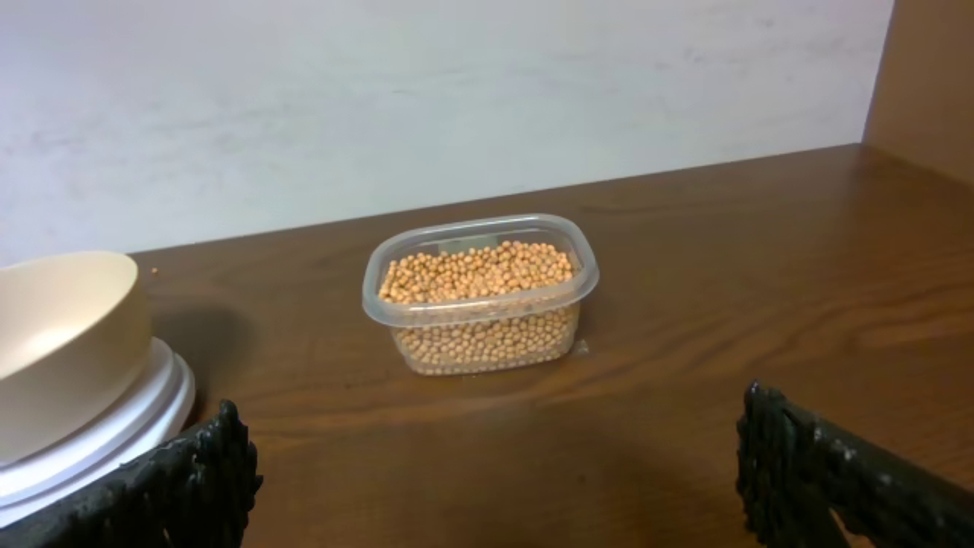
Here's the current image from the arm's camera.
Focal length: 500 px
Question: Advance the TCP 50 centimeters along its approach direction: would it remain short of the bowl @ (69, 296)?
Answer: nope

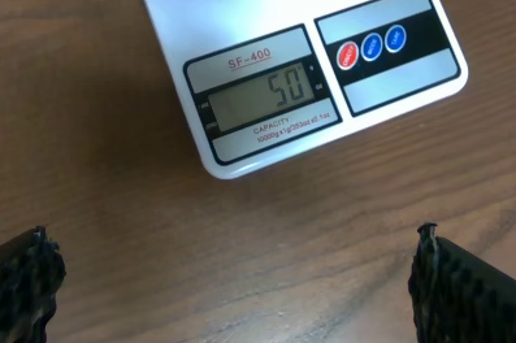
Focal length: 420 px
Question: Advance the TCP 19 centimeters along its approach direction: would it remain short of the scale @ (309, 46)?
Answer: nope

